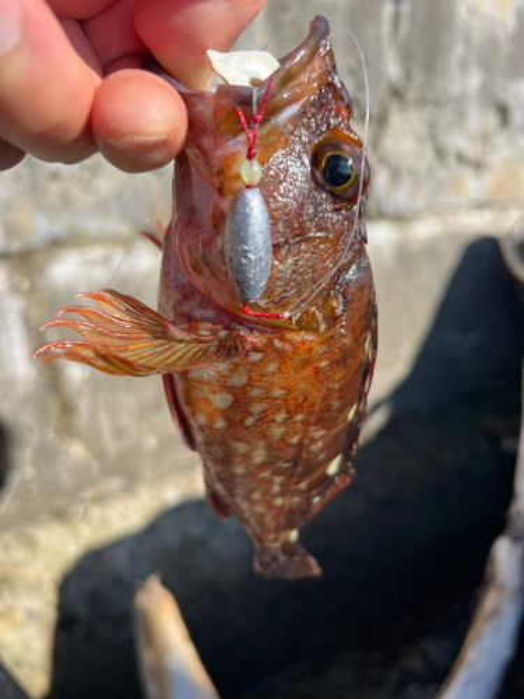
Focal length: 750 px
Question: Set the gripper width for the metal fishing jig: how wide is it in cm? Just the number.
Answer: 0.9

Question: Give the true size of the metal fishing jig along its longest axis. [cm] Just the number.
Answer: 4.5

Question: Actual length of the brown fish @ 238,357, please. [cm] Just the number.
Answer: 13.6

Question: Distance of the brown fish @ 238,357 from the lens in cm? Just the number.
Answer: 18.8

